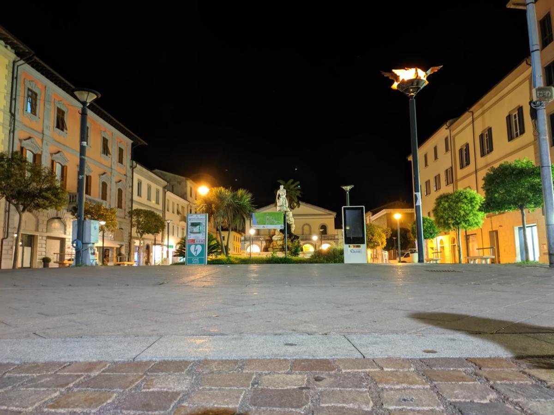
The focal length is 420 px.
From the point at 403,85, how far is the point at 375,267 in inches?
286

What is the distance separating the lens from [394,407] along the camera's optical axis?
1816 millimetres

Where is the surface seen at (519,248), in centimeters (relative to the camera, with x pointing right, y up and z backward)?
(1440, -243, -2516)

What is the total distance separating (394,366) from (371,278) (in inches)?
258

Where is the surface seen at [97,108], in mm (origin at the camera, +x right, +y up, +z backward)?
(-12431, 6863, -29375)

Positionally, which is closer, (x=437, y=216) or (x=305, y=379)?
(x=305, y=379)

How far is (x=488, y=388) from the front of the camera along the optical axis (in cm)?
201

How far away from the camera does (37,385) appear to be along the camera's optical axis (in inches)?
84.2

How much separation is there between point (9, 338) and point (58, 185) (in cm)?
2195

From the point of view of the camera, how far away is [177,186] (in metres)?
53.8

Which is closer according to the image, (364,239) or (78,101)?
(364,239)

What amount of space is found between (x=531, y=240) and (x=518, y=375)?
2593 cm

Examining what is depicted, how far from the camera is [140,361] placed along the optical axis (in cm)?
252

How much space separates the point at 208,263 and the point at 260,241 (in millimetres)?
40195

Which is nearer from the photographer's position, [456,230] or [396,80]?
[396,80]

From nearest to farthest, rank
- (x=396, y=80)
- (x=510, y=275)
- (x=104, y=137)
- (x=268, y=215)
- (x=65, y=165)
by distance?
(x=510, y=275) < (x=396, y=80) < (x=268, y=215) < (x=65, y=165) < (x=104, y=137)

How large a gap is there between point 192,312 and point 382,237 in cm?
3686

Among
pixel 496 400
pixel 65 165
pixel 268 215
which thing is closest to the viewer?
pixel 496 400

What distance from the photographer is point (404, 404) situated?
185 centimetres

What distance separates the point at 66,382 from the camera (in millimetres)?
2170

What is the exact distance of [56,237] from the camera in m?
25.1

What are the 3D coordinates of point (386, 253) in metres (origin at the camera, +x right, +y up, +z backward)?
(13.93, -5.86, -54.09)

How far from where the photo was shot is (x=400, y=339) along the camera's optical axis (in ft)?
9.86
